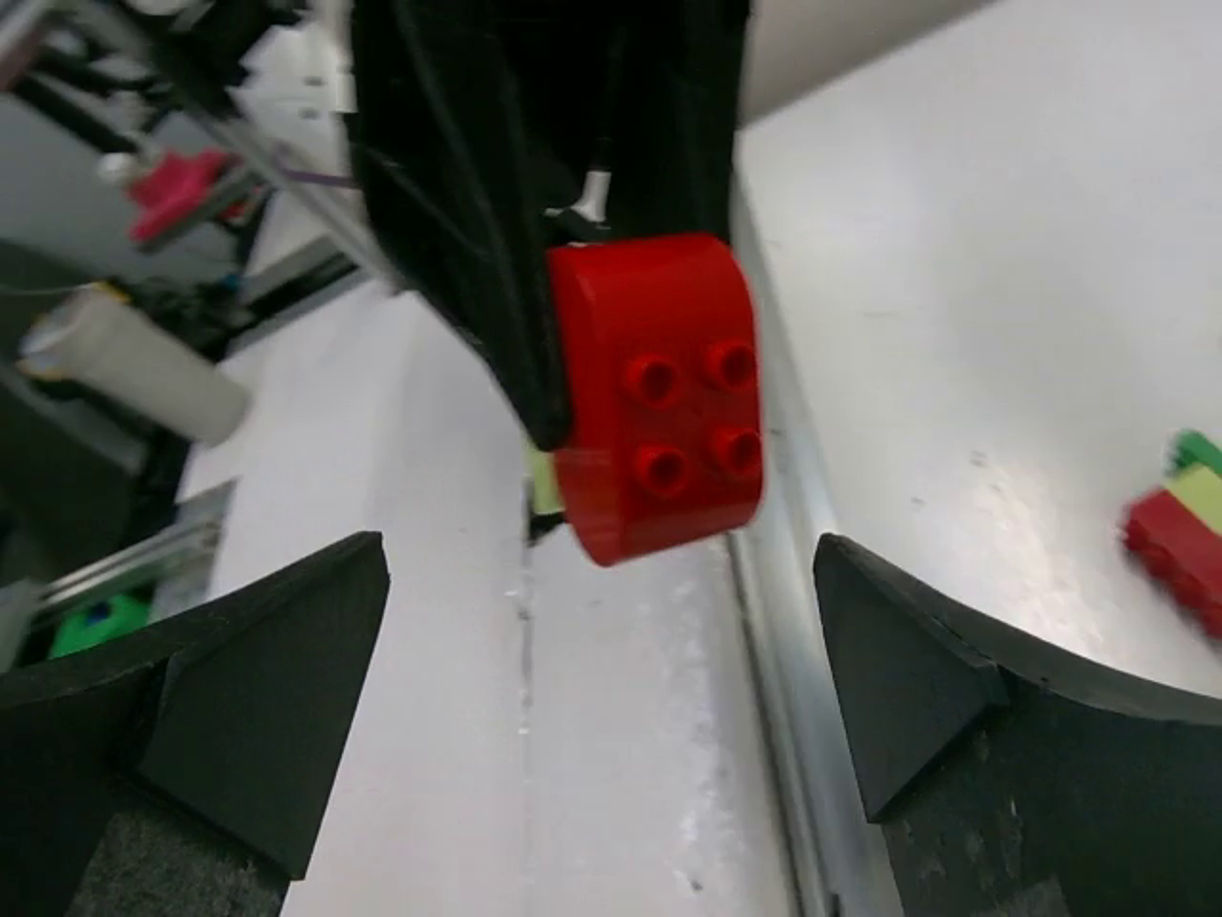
Query: i wonder if the red lego near <659, 467> is wider than 3 in
[A] No [B] Yes
Result: A
Query: What is the direct line distance between the red lego near <659, 467> and the green lego near <90, 625>?
[A] 33.5 in [B] 9.1 in [C] 17.4 in
Result: A
Query: Tell me how long the red lego near <659, 467> is, end to end.
[A] 2.2 in [B] 3.9 in [C] 1.3 in
Result: A
Query: Which has the larger depth value, the green lego near <90, 625> or the red lego near <659, 467>?
[A] the green lego [B] the red lego
Result: A
